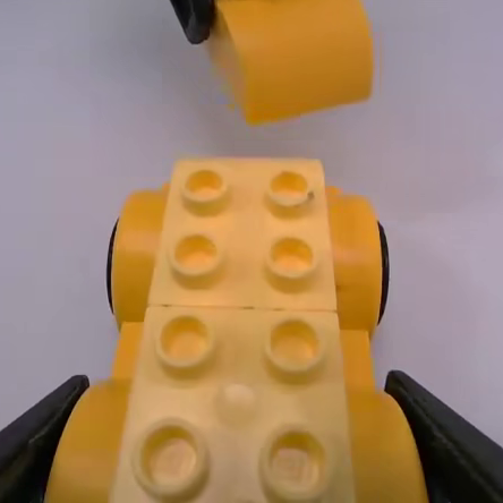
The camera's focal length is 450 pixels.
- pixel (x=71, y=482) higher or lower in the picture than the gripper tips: Lower
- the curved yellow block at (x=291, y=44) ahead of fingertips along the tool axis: 3.6 cm
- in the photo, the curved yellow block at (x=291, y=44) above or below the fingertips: Above
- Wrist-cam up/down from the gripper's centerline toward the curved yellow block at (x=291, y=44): Up
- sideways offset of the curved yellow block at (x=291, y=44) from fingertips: 1.1 cm right
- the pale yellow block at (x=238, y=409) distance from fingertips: 3.2 cm
